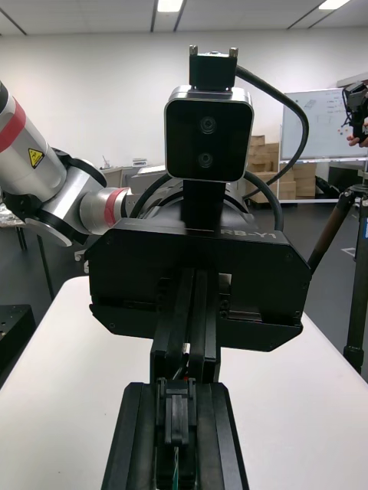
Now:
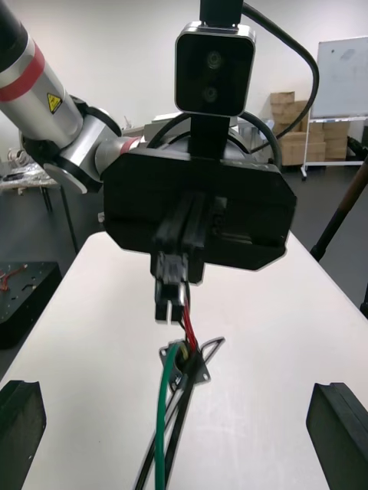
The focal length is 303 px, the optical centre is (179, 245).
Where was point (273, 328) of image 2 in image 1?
[260, 381]
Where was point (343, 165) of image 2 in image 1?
[313, 203]
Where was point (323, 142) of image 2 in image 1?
[293, 181]
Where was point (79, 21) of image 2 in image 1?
[60, 68]
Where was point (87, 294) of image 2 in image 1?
[62, 348]
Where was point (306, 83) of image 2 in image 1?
[275, 128]
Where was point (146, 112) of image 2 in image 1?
[124, 153]
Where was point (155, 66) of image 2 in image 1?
[133, 111]
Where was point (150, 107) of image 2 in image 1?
[128, 148]
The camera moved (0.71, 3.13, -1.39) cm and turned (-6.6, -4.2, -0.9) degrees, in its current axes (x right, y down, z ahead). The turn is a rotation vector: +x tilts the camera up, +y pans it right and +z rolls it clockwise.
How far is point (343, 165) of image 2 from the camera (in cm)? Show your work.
In image 1: (313, 203)
Lens distortion: small
Without the rotation = (313, 203) rotated by (6.6, 4.2, 0.9) degrees = (345, 167)
Disparity in x = 345 - 343 = 2 px, too small to triangulate
Estimated depth ~ 499.8 cm
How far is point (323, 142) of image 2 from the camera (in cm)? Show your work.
In image 1: (293, 181)
Lens distortion: small
Without the rotation = (293, 181) rotated by (6.6, 4.2, 0.9) degrees = (325, 143)
Disparity in x = 325 - 323 = 2 px, too small to triangulate
Estimated depth ~ 460.7 cm
